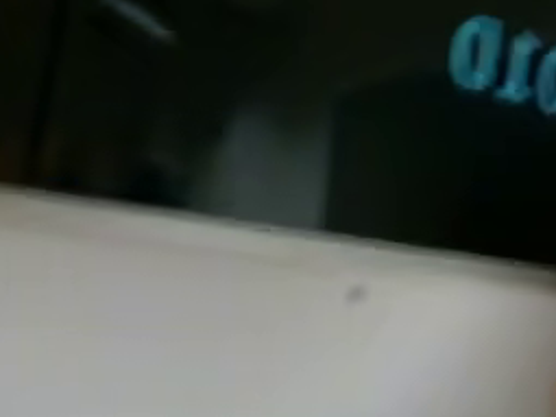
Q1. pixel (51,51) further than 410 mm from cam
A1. Yep

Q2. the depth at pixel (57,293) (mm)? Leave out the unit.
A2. 653

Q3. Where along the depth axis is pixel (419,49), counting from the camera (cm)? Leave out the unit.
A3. 88.4

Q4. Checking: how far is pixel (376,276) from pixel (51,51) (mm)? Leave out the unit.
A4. 430

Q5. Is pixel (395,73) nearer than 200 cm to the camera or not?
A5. Yep

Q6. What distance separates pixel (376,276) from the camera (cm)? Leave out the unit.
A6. 82.3

